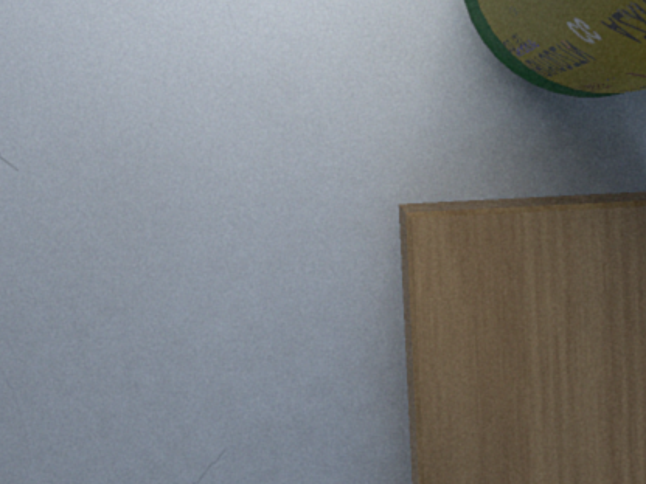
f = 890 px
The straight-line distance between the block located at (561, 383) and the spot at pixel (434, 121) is 59 millimetres.
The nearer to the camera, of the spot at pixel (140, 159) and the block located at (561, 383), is the block located at (561, 383).
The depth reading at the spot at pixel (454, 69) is 182 millimetres.
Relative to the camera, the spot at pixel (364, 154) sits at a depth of 185 millimetres.
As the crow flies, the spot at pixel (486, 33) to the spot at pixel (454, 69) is 12 millimetres.
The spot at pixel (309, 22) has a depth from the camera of 182 millimetres.
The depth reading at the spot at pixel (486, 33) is 173 millimetres.
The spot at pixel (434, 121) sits 184 millimetres from the camera.
